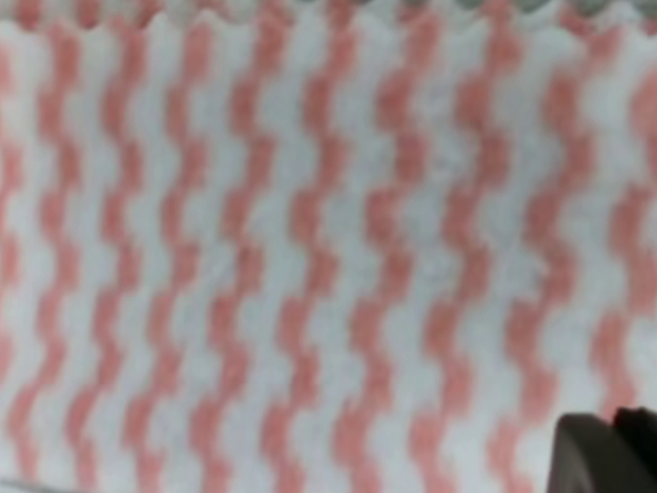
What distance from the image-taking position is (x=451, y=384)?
6.07 inches

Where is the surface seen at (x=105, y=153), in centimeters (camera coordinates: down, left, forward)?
(-1.9, 4.6, 17.1)

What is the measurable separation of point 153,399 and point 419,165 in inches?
2.78

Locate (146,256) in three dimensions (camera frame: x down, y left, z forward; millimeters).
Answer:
(2, 37, 169)

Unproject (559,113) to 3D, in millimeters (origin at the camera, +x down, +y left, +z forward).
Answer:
(-24, -41, 154)

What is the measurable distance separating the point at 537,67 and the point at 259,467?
0.091m

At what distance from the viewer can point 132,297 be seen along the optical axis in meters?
0.169

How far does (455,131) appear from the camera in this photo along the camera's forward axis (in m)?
0.157

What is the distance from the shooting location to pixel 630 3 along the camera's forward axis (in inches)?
5.97

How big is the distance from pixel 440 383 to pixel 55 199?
0.089 metres

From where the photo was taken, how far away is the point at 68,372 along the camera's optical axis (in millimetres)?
172

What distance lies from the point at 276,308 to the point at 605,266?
61 mm

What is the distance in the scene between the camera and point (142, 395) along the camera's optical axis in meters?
0.167

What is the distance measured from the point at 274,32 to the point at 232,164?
1.05 inches

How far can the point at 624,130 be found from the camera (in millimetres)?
152

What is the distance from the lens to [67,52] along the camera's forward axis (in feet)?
0.570

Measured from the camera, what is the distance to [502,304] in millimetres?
153

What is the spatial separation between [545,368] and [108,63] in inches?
4.14
